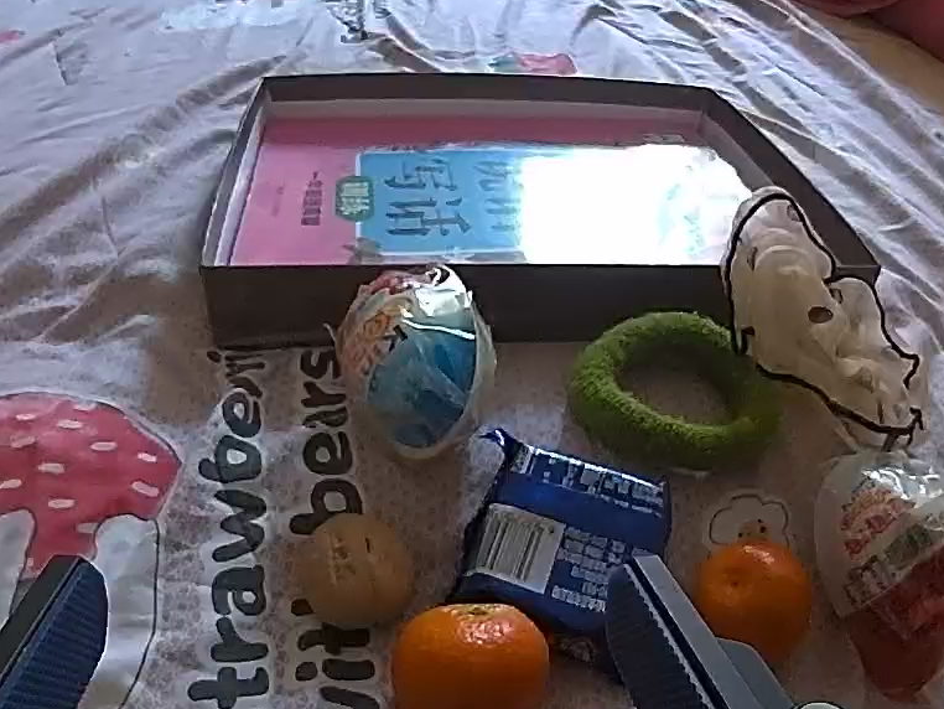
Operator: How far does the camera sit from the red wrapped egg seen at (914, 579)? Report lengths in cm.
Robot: 17.3 centimetres
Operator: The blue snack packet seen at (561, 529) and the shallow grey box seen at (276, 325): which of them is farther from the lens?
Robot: The shallow grey box
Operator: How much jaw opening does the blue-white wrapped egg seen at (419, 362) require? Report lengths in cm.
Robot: 4.7 centimetres
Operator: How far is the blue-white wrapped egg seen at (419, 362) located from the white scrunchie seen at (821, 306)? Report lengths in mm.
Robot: 136 millimetres
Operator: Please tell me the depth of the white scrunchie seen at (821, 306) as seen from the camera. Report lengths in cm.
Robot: 22.0 centimetres
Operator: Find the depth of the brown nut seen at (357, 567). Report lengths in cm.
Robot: 20.6 centimetres
